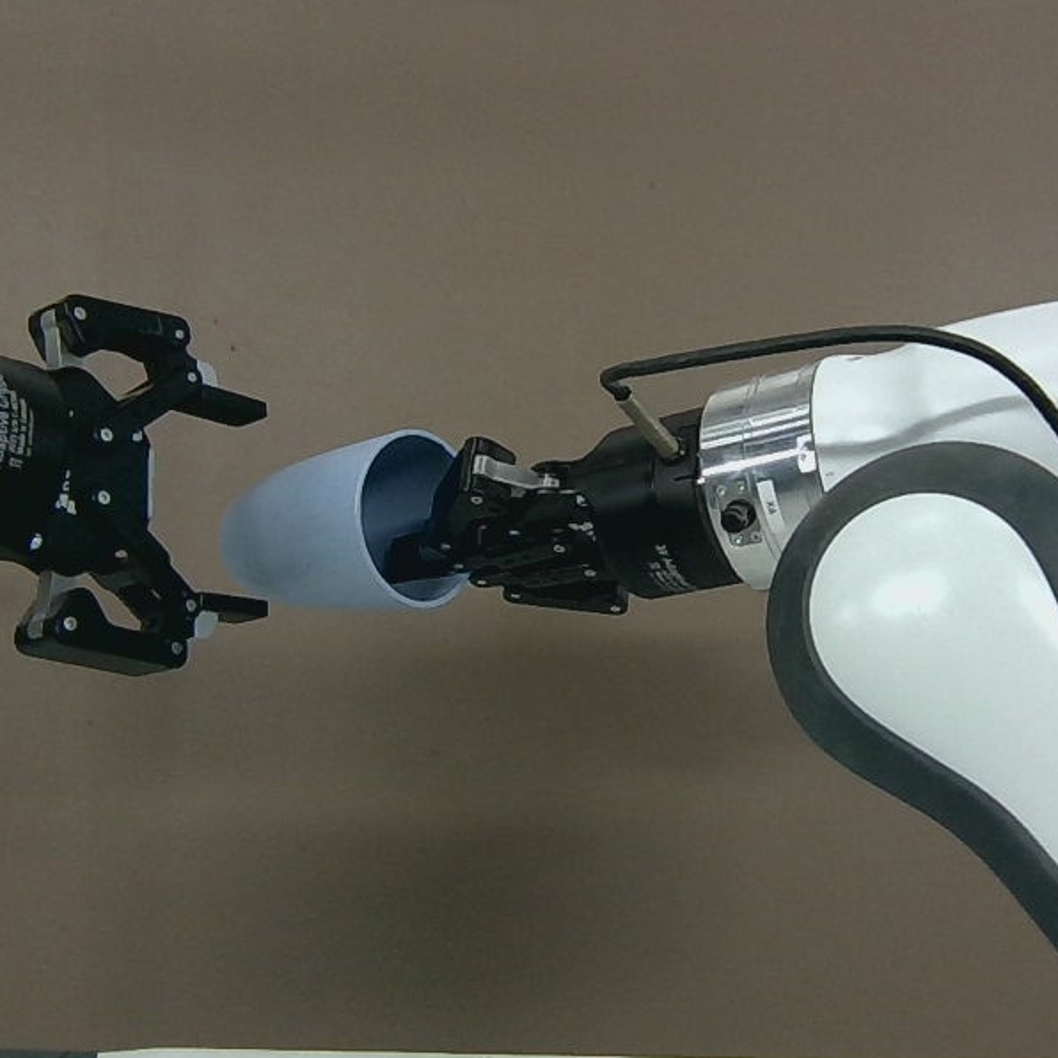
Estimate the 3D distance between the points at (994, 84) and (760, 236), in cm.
20.7
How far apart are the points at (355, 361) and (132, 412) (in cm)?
37.5
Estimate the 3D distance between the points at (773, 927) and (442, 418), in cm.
41.9
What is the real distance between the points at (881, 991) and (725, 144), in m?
0.601
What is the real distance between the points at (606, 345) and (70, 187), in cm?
40.2
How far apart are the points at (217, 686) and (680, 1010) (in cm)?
38.8
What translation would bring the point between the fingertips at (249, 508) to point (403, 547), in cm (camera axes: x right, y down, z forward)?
6.7, 1.9, 1.7
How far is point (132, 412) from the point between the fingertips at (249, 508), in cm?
8.1
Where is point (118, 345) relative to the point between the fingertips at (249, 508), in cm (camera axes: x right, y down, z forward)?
-4.0, -6.9, -4.6
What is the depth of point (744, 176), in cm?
87.6
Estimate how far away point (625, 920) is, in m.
0.823
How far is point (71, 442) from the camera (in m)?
0.438
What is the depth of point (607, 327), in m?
0.862
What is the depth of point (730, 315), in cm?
86.8
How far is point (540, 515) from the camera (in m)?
0.507
